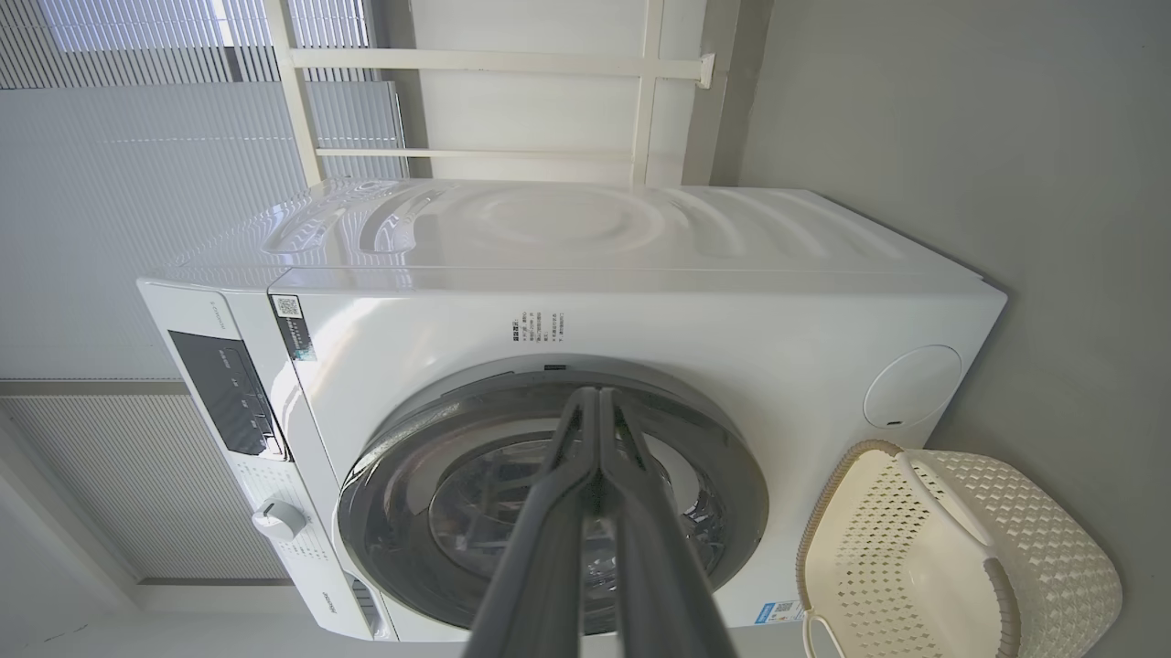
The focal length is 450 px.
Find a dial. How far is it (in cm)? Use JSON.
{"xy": [278, 519], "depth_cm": 49.4}
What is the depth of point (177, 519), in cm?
151.5
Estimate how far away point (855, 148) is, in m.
0.634
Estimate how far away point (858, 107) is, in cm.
62.7
